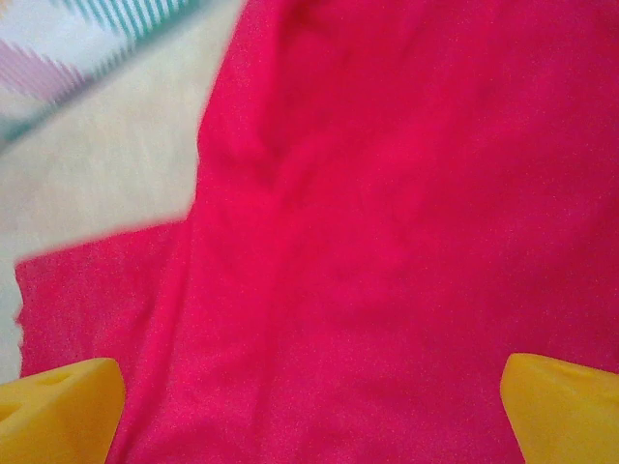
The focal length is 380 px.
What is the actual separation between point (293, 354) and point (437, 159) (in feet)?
0.43

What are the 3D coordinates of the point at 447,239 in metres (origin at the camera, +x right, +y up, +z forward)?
(0.065, -0.003, 0.173)

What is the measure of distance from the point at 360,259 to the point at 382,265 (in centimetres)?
1.2

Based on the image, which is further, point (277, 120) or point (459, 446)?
point (277, 120)

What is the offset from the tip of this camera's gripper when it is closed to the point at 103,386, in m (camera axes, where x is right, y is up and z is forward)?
(-0.048, 0.000, -0.007)

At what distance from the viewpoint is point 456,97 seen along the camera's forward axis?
0.17 meters

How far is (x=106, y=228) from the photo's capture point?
1.149ft

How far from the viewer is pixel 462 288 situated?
169 mm

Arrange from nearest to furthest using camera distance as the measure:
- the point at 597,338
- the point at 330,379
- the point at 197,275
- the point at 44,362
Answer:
the point at 597,338 → the point at 330,379 → the point at 197,275 → the point at 44,362

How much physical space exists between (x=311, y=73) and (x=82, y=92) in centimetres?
31.3

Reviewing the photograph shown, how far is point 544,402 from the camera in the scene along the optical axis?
78 mm

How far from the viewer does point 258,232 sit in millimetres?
231

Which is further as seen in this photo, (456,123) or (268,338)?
(268,338)

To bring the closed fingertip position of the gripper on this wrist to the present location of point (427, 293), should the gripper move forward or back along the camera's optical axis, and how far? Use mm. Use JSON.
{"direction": "forward", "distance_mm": 85}

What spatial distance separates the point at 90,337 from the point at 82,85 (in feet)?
0.87

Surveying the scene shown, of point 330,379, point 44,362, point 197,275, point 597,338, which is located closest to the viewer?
point 597,338

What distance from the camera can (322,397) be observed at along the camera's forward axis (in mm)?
209

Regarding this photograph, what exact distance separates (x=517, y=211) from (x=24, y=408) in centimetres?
17.0

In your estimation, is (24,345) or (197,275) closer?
(197,275)

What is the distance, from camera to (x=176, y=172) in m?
0.29

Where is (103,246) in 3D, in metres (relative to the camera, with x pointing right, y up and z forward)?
(-0.188, -0.012, 0.351)

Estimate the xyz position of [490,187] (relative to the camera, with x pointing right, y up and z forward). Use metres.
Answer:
(0.080, 0.020, 0.163)

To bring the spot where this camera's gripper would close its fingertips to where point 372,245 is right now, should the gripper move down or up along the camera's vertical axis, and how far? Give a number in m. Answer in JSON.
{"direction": "up", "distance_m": 0.029}

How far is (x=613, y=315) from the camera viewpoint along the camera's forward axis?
0.455 feet

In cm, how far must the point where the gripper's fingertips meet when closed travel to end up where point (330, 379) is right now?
12.3

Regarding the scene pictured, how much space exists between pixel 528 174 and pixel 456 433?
11.7cm

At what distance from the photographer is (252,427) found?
0.24 m
